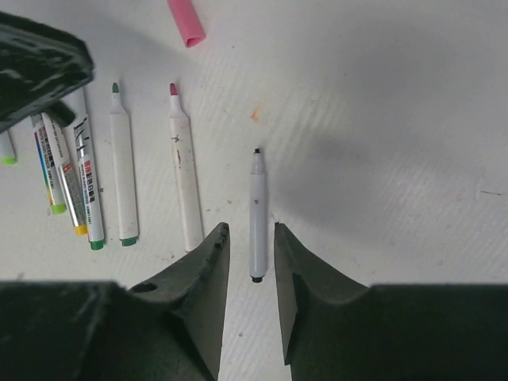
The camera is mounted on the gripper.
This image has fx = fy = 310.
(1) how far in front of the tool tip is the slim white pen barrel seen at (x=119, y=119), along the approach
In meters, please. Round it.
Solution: around 0.08 m
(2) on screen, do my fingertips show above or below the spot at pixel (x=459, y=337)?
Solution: above
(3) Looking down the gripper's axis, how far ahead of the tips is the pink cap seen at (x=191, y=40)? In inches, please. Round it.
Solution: around 4 in
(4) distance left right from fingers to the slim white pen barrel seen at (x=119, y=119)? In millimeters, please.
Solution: 88 mm to the left
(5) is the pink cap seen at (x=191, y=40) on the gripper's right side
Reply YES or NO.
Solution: NO
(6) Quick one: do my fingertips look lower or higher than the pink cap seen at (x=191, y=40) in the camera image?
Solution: lower
